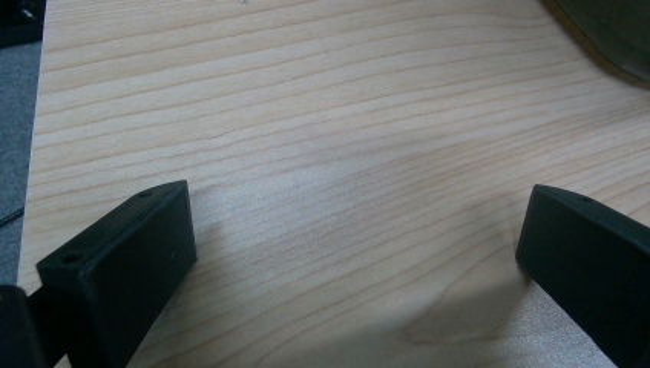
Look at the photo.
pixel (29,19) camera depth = 33.6 inches.
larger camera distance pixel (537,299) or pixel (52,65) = Pixel (52,65).
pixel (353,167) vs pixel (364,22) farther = Pixel (364,22).
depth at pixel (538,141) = 5.0 inches.
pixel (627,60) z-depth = 5.6 inches.
